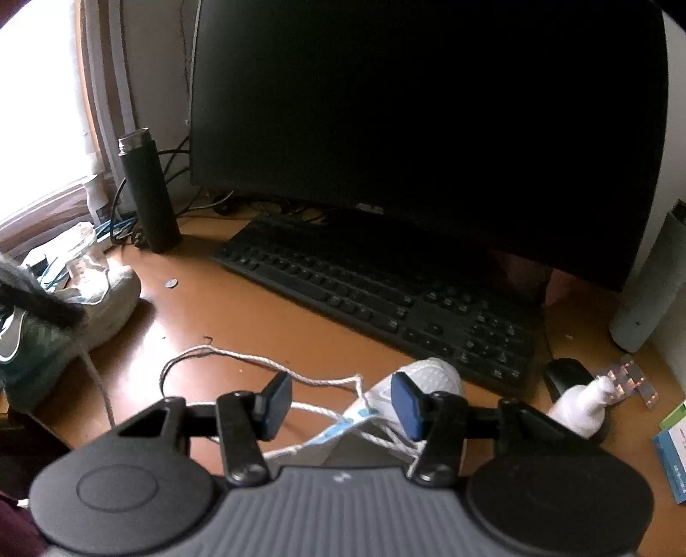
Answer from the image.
The camera depth at the black keyboard near <386, 295> is 35.5 cm.
The 3D distance between the shoe being laced near <439, 376> and the black keyboard near <386, 295> comes to 13.7 cm.
The point at <87, 250> lies at roughly 36.4 cm from the camera.
